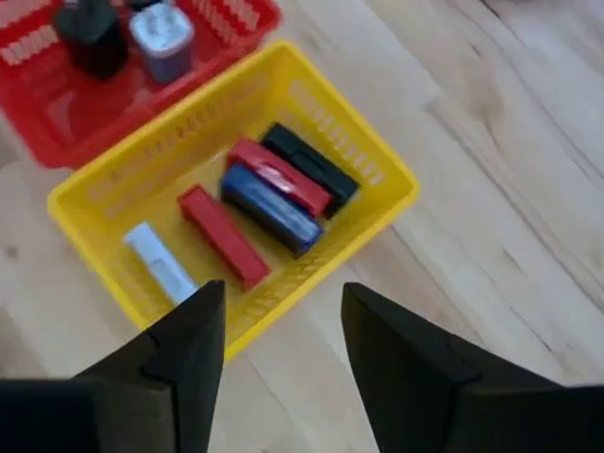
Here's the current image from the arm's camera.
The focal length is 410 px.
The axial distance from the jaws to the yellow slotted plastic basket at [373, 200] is 5 inches.
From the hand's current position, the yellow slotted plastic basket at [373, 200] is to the right.
